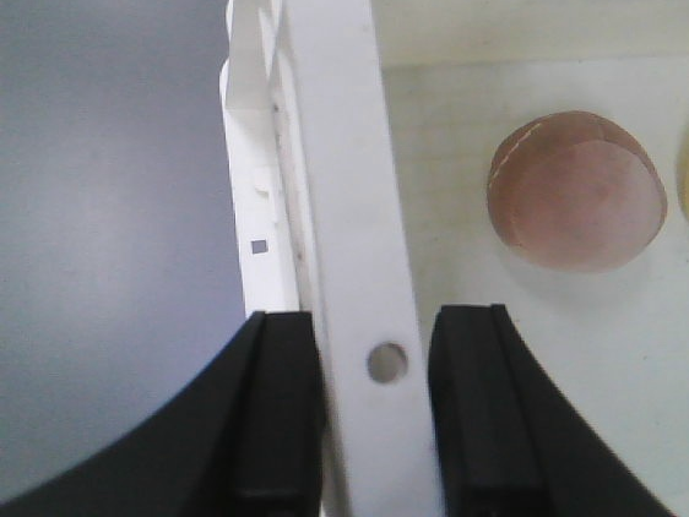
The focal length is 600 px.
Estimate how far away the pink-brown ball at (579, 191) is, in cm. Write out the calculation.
True size ≈ 8.8 cm
Edge pixels: (487, 191), (663, 191)
Apparent size = 663 − 487 = 176 px
Depth = focal length × true size ÷ apparent size = 600 × 8.8 ÷ 176 = 30.0 cm
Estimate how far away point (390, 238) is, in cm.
8.8
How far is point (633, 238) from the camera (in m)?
0.30
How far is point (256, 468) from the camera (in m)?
0.07
